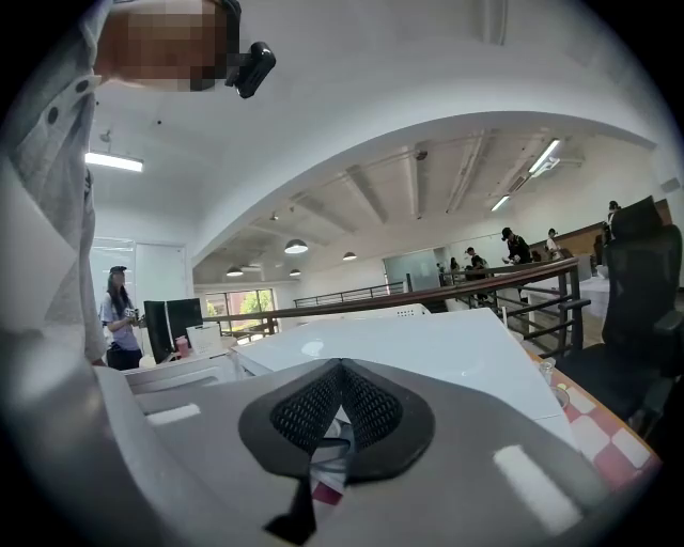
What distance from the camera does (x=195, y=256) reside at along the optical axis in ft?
7.879

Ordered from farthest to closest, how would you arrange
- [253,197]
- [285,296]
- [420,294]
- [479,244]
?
[285,296] → [479,244] → [253,197] → [420,294]

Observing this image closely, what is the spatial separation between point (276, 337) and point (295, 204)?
13.323 feet

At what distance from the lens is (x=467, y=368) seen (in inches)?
4.35

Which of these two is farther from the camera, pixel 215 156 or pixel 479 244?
pixel 479 244

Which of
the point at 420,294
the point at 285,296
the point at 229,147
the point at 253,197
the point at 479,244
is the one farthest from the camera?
the point at 285,296

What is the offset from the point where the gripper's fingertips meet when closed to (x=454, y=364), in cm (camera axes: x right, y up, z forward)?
(11.2, -3.0, 1.7)

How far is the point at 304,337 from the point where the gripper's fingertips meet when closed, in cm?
25.5

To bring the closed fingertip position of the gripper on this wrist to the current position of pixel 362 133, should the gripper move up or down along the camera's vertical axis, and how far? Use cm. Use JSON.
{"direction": "up", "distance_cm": 116.9}

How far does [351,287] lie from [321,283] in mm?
1166

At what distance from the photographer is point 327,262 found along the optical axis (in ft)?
19.867

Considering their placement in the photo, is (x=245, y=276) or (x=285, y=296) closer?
(x=245, y=276)

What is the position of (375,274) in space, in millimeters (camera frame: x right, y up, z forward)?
(1138, 106, 5526)

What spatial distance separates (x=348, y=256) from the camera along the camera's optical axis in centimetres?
562.2

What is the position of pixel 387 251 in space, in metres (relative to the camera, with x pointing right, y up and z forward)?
(1.534, 0.880, 5.410)

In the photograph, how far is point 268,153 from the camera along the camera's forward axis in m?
1.467

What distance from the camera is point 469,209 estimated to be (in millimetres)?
4228

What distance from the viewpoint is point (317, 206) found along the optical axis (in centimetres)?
432.8

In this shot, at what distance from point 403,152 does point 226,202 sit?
3144mm

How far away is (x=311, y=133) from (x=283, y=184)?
1.862ft

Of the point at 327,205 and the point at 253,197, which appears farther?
the point at 327,205

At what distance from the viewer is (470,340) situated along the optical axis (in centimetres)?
15.8

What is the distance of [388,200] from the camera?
4.625m

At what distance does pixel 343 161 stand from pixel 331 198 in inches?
126.10

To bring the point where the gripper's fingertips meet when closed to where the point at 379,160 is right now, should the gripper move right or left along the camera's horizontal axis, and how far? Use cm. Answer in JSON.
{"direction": "right", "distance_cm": 77.1}

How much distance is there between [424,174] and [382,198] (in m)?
1.450

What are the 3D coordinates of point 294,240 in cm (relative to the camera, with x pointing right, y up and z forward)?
(-105.5, 78.9, 338.9)
